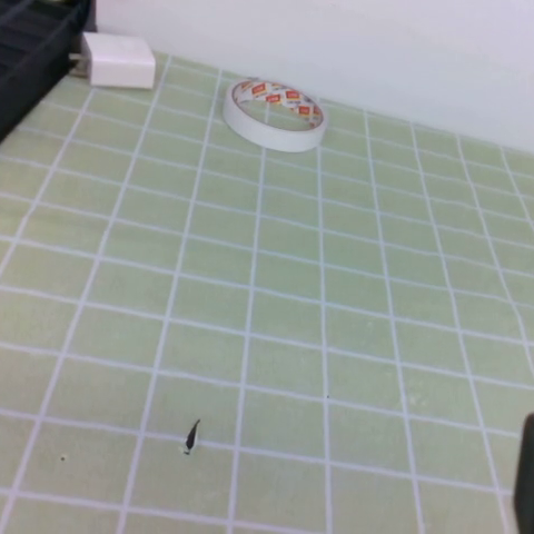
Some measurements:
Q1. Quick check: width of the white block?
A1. 0.056 m

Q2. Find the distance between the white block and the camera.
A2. 0.569 m

